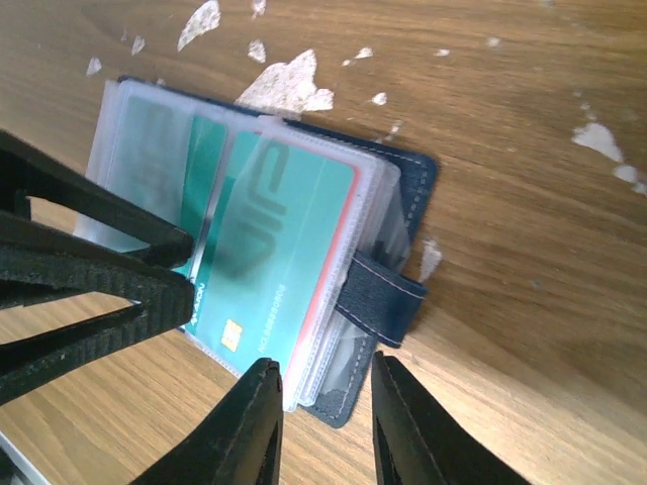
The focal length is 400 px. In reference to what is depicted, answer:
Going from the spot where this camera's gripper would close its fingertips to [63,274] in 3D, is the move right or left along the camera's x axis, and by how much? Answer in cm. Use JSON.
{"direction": "left", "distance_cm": 6.9}

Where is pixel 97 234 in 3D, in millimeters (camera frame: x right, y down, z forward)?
(-101, -4, 175)

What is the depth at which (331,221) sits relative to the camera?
130 millimetres

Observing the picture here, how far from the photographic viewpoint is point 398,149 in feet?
0.445

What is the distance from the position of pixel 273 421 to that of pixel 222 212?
8.6 cm

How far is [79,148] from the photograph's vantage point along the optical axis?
213 millimetres

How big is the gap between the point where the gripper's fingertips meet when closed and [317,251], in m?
0.048

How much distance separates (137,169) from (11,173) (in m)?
0.050

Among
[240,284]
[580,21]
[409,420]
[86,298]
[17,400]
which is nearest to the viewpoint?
[409,420]

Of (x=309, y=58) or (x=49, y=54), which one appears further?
(x=49, y=54)

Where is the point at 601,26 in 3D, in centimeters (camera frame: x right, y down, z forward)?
(7.7, -6.1, 11.0)

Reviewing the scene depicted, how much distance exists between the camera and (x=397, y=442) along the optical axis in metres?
0.075

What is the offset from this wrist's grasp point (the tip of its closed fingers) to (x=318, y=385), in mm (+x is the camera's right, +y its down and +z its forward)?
(-3, 19, 50)

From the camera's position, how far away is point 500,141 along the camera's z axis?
122mm

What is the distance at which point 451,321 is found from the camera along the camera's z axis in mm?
131

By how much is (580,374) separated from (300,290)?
0.089 metres

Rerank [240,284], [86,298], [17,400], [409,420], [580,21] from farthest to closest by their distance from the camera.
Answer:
1. [17,400]
2. [86,298]
3. [240,284]
4. [580,21]
5. [409,420]

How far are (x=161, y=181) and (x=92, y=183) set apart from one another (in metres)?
0.030

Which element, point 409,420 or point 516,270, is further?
point 516,270

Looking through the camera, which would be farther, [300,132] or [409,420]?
[300,132]

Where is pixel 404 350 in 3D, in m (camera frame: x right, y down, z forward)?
(0.028, 0.037, 0.138)

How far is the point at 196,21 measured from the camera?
17.4 centimetres

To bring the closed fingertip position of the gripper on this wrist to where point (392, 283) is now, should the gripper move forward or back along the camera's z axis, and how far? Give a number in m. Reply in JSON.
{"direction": "forward", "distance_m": 0.029}

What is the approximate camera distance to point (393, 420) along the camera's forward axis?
0.078 metres

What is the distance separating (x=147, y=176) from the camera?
17.2 centimetres

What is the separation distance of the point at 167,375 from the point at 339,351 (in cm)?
9.6

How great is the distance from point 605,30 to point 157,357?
0.214 meters
